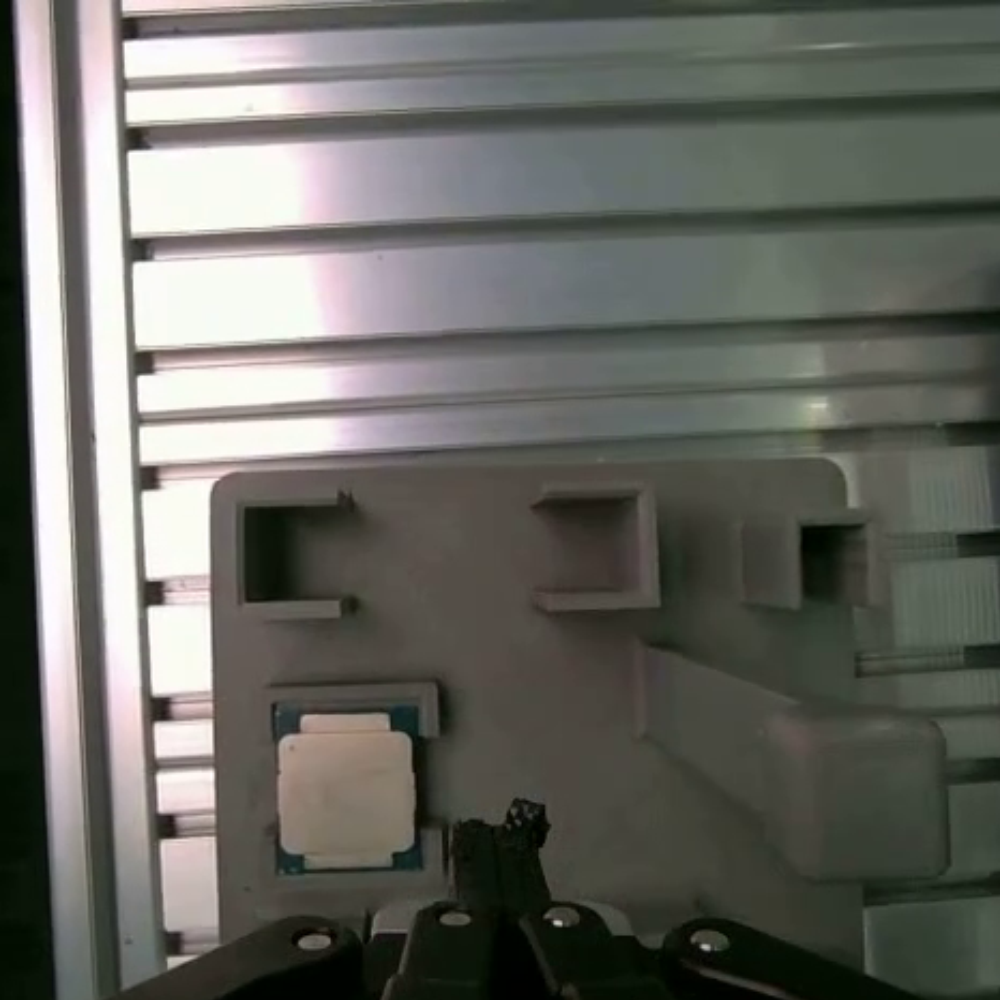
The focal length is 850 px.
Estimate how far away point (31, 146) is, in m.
0.29
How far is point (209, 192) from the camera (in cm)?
29.7
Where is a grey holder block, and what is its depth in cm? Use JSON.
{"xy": [777, 574], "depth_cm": 25.7}
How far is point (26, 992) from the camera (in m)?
1.11
